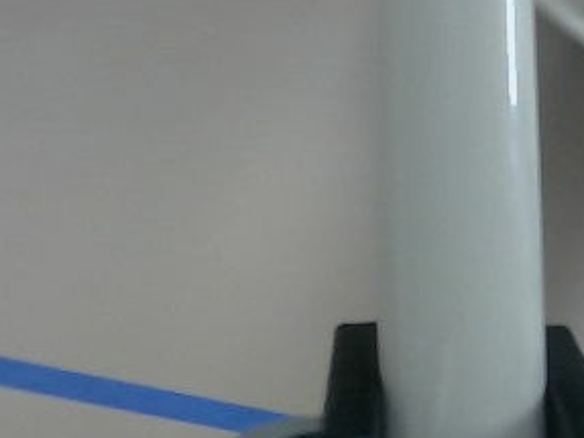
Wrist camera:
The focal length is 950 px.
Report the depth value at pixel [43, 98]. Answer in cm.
25.6 centimeters
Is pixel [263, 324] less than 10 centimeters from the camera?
No
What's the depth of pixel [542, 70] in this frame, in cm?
27.4 centimeters
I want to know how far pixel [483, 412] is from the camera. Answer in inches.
5.3 inches
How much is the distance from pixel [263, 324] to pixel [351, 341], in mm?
146 millimeters
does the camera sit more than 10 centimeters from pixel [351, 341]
Yes
